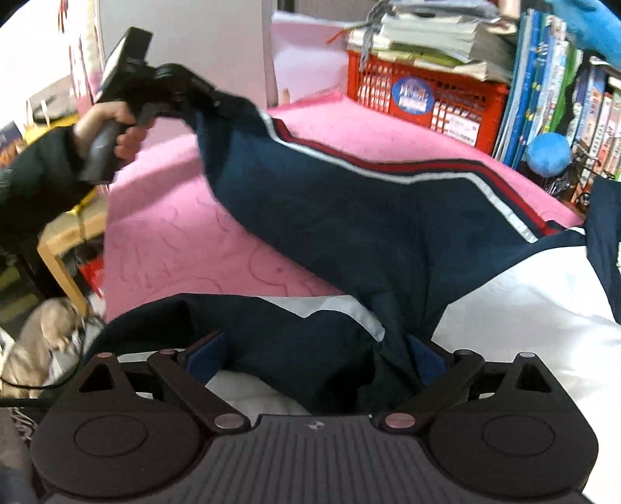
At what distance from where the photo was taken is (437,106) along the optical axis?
426mm

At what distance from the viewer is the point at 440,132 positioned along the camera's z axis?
0.444 meters

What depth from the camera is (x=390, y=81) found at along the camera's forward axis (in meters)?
0.477

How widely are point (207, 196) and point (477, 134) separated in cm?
41.7

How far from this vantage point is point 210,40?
14.10 inches

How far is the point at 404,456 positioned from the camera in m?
0.046

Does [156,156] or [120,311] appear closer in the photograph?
[120,311]

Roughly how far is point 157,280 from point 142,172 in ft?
0.769

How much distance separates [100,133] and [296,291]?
262 millimetres

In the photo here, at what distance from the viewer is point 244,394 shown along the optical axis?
130 millimetres

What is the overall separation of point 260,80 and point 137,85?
0.316 meters

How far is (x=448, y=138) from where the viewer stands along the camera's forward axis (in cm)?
43.0

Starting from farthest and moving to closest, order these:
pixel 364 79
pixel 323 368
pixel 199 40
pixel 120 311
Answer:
pixel 364 79 → pixel 199 40 → pixel 120 311 → pixel 323 368

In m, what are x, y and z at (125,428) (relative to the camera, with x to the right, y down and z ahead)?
(-0.041, 0.034, 0.045)

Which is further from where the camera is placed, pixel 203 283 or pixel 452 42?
pixel 452 42

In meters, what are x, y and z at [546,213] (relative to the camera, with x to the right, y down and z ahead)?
(0.288, -0.070, 0.277)

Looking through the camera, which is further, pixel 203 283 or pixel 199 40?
pixel 199 40

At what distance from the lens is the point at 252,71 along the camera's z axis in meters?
0.443

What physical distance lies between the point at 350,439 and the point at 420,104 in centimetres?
55.5

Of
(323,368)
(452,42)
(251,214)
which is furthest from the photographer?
(452,42)

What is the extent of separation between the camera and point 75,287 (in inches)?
28.21

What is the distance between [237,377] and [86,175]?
269mm

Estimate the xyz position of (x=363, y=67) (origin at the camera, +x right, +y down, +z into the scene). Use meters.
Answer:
(0.094, -0.401, 0.474)
